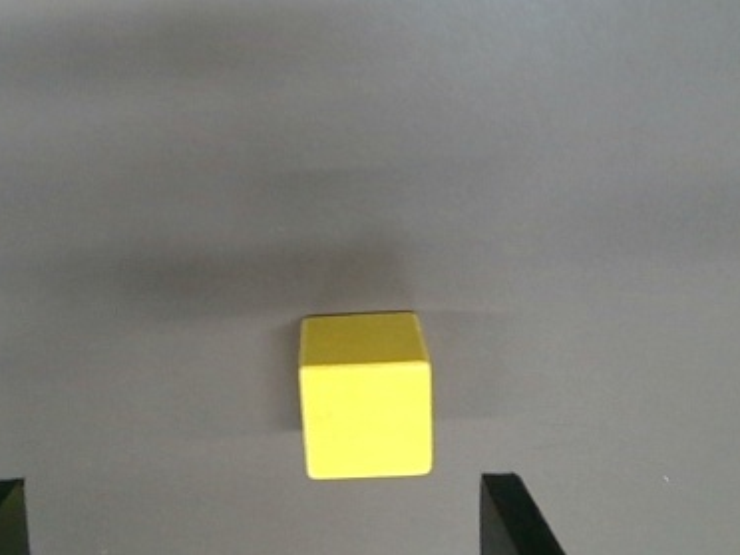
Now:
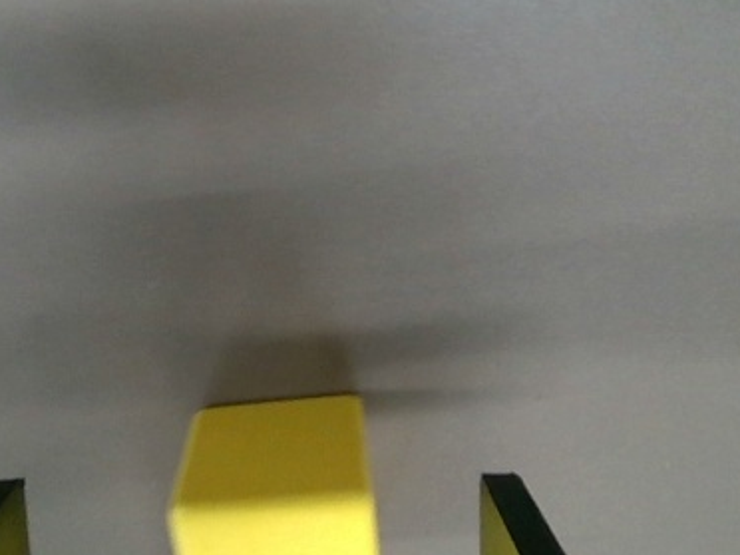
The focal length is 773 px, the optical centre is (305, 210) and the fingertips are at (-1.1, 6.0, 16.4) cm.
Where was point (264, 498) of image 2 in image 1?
[359, 364]
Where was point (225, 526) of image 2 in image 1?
[332, 379]
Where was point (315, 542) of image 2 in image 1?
[390, 393]
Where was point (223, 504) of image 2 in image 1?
[332, 366]
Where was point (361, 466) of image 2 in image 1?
[423, 349]
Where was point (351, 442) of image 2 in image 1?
[413, 337]
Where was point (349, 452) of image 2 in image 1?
[414, 342]
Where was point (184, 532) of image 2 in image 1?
[305, 383]
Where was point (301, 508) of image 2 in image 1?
[383, 370]
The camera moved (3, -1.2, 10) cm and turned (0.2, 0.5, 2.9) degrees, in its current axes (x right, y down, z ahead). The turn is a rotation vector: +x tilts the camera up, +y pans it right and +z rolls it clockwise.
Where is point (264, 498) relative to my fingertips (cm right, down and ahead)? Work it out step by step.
In image 1: (359, 364)
Lens distortion: small
Without the rotation = (359, 364) rotated by (-0.2, -0.5, -2.9) degrees = (360, 364)
Shift in y = 364 - 498 = -134 px
Pixels from centre = 364 - 210 = 154 px
Depth = (focal length * move down - pixels from centre * move ahead) / shift = (773 * (-1.2) - 154 * 10) / (-134) = (-927.6 - 1540) / (-134) = -2467.6 / (-134) = 18.4 cm
Right of the camera = (x - centre x) * depth / focal length = (264 - 305) * 18.4 / 773 = -1.0 cm
Down from the camera = (y - centre y) * depth / focal length = (498 - 210) * 18.4 / 773 = 6.9 cm
From the fingertips = (right, down, depth) - fingertips = (-1.0, 6.9, 18.4) - (-1.1, 6.0, 16.4) = (0.1, 0.9, 2.0) cm
Between the fingers? no
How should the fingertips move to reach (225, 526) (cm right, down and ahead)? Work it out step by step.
In image 1: (332, 379)
Lens distortion: small
Without the rotation = (332, 379) rotated by (-0.2, -0.5, -2.9) degrees = (334, 380)
Shift in y = 380 - 526 = -146 px
Pixels from centre = 380 - 210 = 170 px
Depth = (focal length * move down - pixels from centre * move ahead) / shift = (773 * (-1.2) - 170 * 10) / (-146) = (-927.6 - 1700) / (-146) = -2627.6 / (-146) = 18.0 cm
Right of the camera = (x - centre x) * depth / focal length = (225 - 305) * 18.0 / 773 = -1.9 cm
Down from the camera = (y - centre y) * depth / focal length = (526 - 210) * 18.0 / 773 = 7.4 cm
From the fingertips = (right, down, depth) - fingertips = (-1.9, 7.4, 18.0) - (-1.1, 6.0, 16.4) = (-0.8, 1.4, 1.6) cm
Between the fingers? maybe
